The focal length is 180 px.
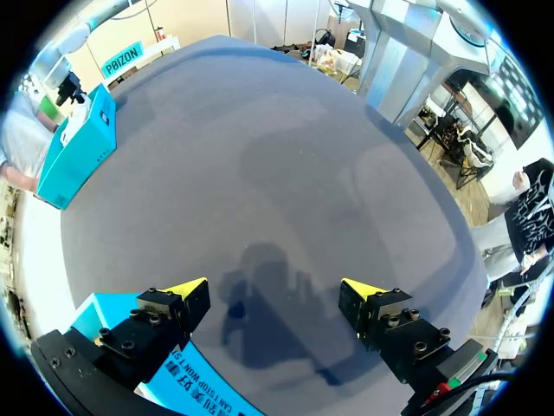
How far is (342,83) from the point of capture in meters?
1.631

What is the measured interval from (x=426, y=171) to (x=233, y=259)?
47.6 cm

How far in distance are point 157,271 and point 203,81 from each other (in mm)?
527

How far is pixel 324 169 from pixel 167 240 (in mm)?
302

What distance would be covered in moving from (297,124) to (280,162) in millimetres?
109

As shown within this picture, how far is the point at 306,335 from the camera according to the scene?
225 mm

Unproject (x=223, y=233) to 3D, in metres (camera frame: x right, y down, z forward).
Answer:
(-0.080, 0.033, 0.275)

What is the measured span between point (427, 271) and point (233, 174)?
41.9 centimetres

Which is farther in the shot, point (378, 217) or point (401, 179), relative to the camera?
point (401, 179)

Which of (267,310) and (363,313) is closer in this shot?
(363,313)

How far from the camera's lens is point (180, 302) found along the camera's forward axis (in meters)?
0.069

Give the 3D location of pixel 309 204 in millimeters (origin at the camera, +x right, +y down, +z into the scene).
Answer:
(55, -12, 294)

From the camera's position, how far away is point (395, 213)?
11.51 inches

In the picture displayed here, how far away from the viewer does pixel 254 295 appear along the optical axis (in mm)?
246

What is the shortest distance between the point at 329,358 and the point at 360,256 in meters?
0.175

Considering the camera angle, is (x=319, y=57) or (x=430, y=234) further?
(x=319, y=57)

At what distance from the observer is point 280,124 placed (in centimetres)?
35.3

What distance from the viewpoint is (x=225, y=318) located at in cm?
23.2

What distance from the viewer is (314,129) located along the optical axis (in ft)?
1.153

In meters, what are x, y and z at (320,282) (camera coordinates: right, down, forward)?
(0.067, 0.105, 0.253)

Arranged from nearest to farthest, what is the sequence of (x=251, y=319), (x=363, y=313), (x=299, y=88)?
(x=363, y=313) → (x=251, y=319) → (x=299, y=88)

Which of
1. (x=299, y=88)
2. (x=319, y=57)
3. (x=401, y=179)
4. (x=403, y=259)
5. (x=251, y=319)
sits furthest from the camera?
(x=319, y=57)

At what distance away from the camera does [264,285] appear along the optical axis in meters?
0.251
